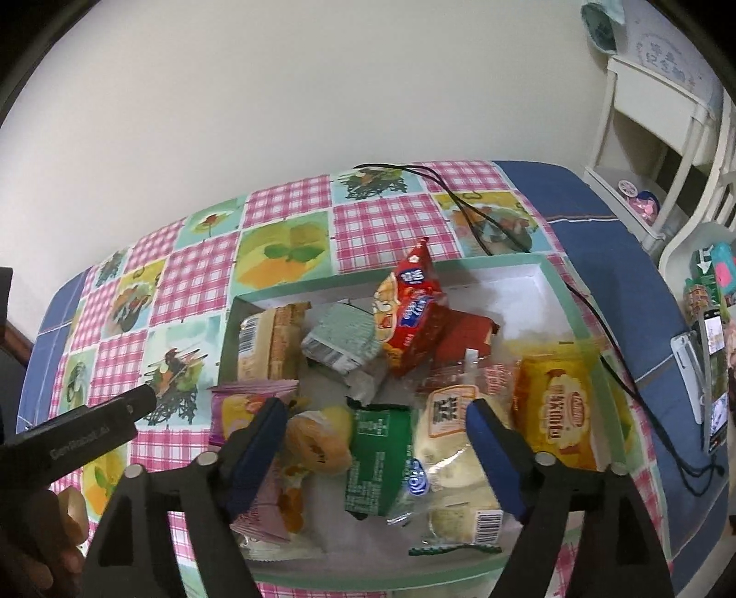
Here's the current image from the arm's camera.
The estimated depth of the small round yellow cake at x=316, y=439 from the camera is 0.157 m.
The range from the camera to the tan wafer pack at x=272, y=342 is 0.196 m.
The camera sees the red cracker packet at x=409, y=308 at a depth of 0.157 m.
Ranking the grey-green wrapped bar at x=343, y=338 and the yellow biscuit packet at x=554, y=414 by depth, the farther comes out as the grey-green wrapped bar.
